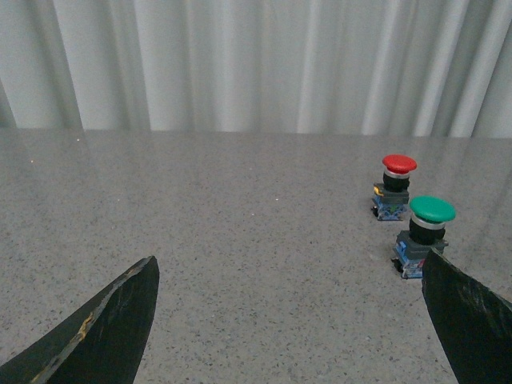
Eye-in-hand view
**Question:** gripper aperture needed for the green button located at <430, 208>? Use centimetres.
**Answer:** roughly 3.7 cm

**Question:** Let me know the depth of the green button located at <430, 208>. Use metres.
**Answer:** 0.284 m from the camera.

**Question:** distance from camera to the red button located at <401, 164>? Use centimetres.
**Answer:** I'd estimate 36.7 cm.

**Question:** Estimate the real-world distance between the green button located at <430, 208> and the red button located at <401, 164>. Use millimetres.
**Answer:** I get 96 mm.

